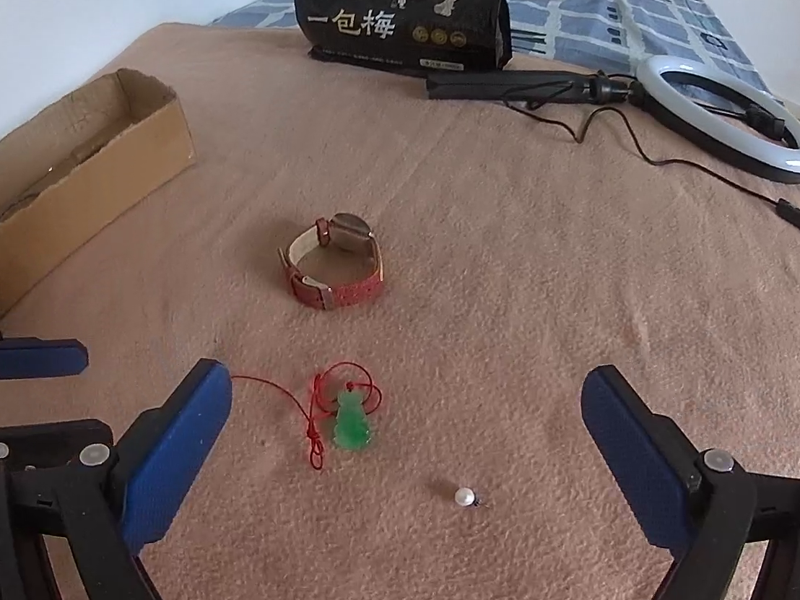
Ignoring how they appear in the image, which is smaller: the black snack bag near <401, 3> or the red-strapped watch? red-strapped watch
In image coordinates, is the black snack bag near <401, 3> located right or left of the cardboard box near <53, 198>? right
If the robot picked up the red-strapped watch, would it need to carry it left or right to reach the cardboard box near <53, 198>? left
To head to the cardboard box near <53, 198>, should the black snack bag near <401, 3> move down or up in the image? down
